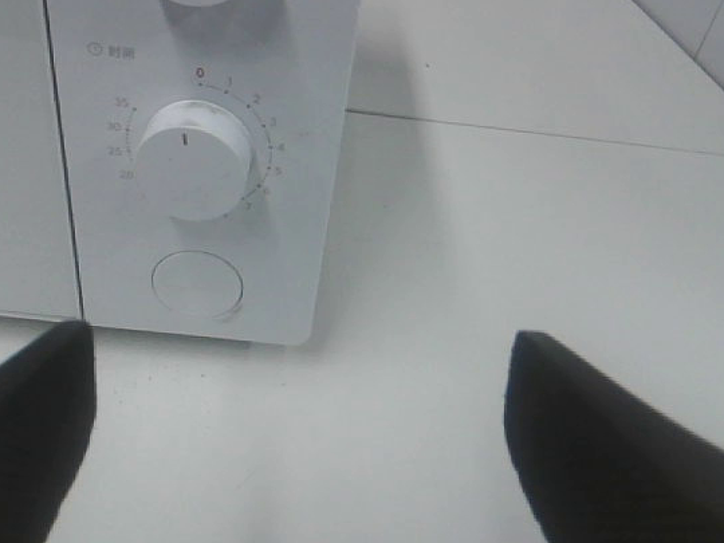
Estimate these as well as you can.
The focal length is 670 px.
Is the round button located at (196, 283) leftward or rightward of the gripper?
Left.
